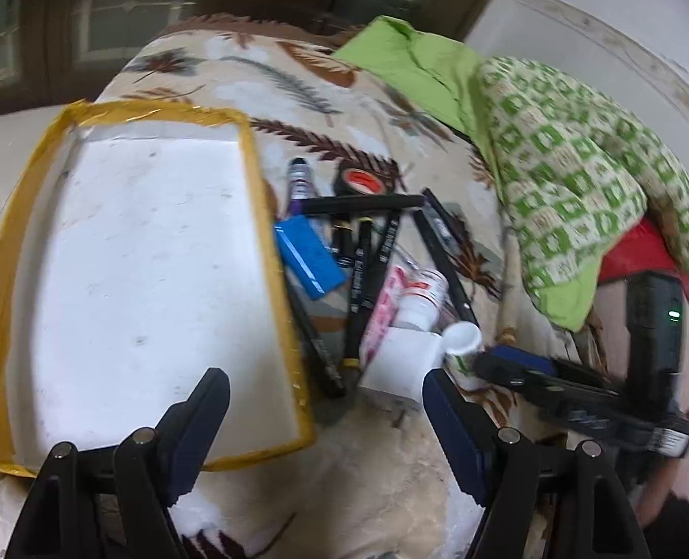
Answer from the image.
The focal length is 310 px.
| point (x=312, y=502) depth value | 6.3 in. |
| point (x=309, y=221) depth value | 10.6 in. |
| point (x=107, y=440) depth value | 4.9 in. |
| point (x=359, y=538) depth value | 6.1 in. |
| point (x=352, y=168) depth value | 12.9 in. |
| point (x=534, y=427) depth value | 10.2 in. |
